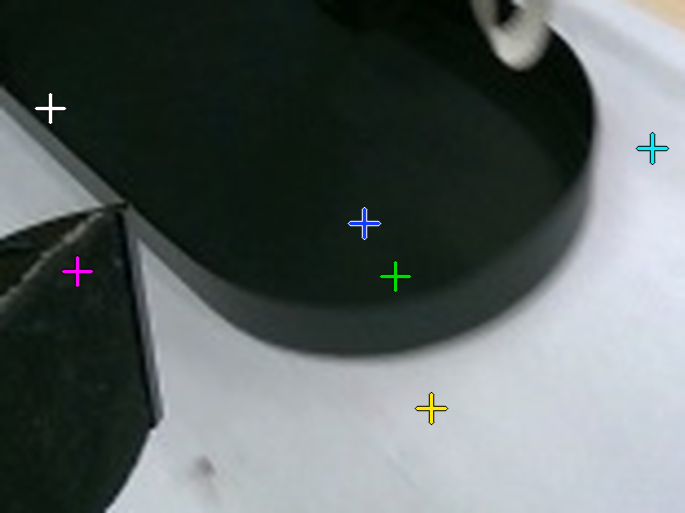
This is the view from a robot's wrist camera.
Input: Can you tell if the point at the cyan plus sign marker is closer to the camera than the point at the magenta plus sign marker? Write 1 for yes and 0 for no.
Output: 0
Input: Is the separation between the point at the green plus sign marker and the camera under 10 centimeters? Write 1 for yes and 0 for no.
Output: 0
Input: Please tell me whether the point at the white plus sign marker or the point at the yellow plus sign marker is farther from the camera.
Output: point at the white plus sign marker
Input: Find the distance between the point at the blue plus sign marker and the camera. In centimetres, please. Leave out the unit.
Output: 32.6
